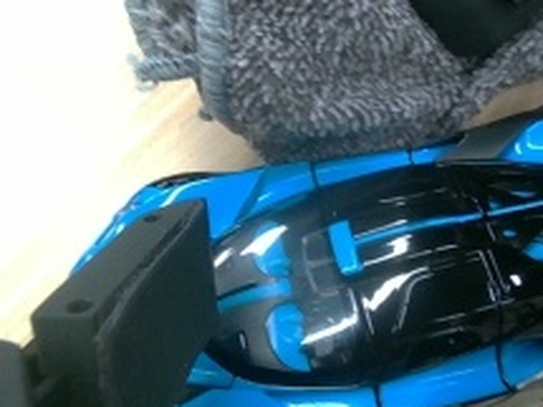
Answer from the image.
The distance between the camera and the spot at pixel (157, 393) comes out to 7.5 cm.
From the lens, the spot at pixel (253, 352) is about 10.6 cm away.
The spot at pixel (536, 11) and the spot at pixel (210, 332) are 10.0 cm apart.
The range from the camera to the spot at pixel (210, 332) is 10.2 cm.
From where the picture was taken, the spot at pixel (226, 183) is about 12.7 cm away.
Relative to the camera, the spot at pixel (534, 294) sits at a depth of 10.1 cm.
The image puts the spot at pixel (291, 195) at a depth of 12.4 cm.
